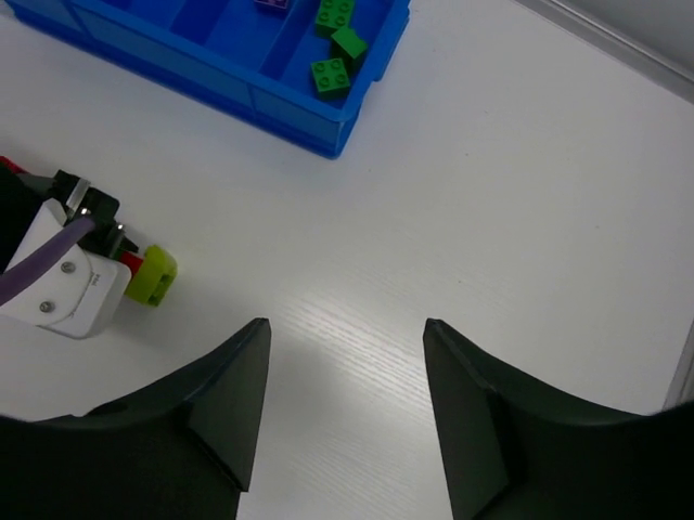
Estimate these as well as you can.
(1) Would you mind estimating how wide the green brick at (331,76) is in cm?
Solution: 3.2
